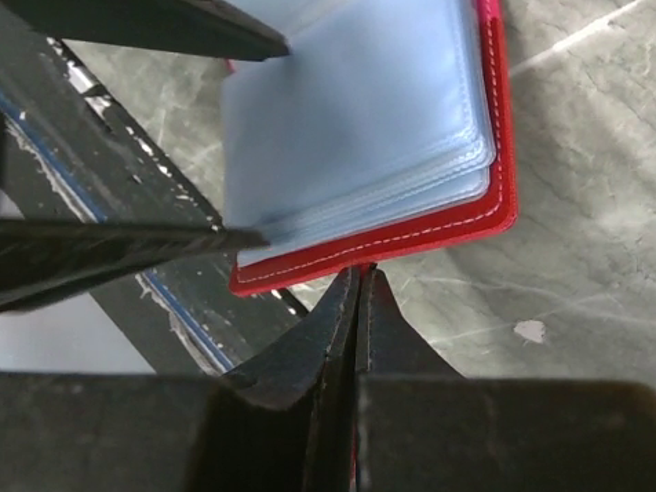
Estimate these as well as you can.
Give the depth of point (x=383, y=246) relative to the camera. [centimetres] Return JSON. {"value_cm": 13.8}
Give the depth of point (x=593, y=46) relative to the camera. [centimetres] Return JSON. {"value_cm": 13.2}
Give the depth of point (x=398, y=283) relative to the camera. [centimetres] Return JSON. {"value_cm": 19.9}
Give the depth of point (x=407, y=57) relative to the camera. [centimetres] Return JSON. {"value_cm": 13.7}
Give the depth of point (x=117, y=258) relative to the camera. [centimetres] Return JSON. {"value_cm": 13.0}
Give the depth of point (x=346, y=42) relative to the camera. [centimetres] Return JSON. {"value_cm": 15.4}
